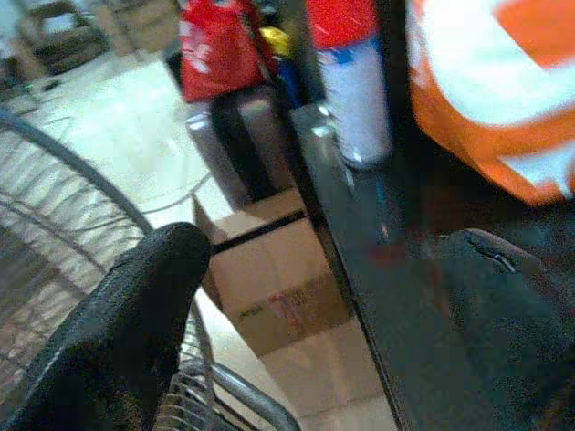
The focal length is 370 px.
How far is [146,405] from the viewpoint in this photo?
0.069 m

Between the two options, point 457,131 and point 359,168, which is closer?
point 457,131

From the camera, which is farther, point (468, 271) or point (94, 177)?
point (94, 177)

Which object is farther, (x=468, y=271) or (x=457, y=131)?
(x=457, y=131)

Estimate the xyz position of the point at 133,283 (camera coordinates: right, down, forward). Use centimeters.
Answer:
(-2.9, 1.3, 7.0)

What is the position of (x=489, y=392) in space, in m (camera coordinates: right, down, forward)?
(0.041, 0.035, 0.074)

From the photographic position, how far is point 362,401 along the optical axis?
2.570 feet

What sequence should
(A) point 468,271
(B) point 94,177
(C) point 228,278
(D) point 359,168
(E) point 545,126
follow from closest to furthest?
(A) point 468,271, (B) point 94,177, (E) point 545,126, (D) point 359,168, (C) point 228,278

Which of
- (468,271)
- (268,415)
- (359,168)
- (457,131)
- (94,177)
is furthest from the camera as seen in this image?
(359,168)

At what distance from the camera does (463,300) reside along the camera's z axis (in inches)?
3.37

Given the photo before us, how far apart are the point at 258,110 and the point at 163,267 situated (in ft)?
2.940

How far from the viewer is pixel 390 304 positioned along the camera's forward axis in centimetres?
32.5

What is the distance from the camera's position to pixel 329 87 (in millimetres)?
390

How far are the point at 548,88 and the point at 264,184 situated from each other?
863 millimetres

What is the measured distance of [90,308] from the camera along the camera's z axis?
0.215 feet

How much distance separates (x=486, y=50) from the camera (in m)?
0.260

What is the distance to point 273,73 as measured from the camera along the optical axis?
1.013m

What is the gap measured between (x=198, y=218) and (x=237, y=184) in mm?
216

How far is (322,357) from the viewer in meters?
0.868

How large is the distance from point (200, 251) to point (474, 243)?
0.067 meters

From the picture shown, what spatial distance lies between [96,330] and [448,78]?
31.0 cm

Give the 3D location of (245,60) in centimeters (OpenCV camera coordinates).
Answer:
(-10.1, -37.4, 90.3)
